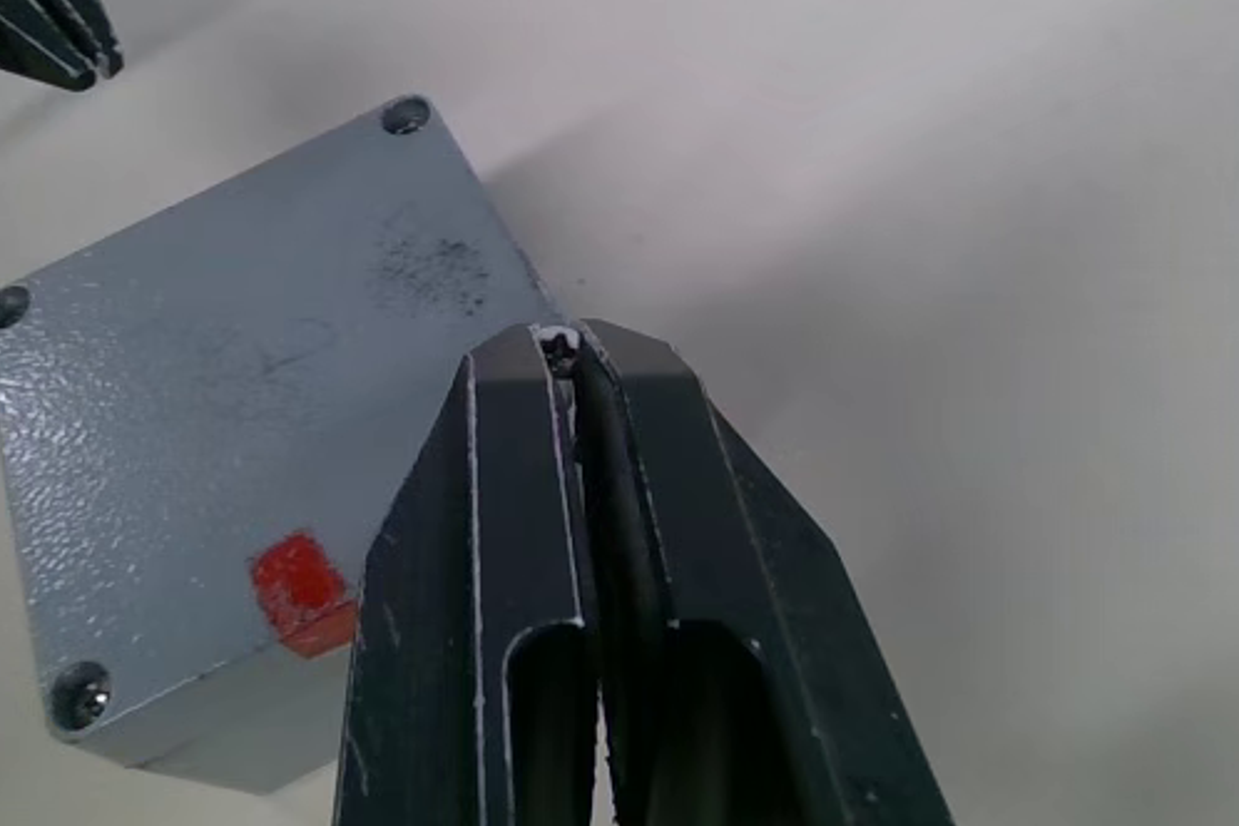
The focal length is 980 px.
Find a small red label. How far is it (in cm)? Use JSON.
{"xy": [302, 593], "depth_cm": 10.8}
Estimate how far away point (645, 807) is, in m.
0.067
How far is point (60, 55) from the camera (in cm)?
13.4
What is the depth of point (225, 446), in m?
0.120
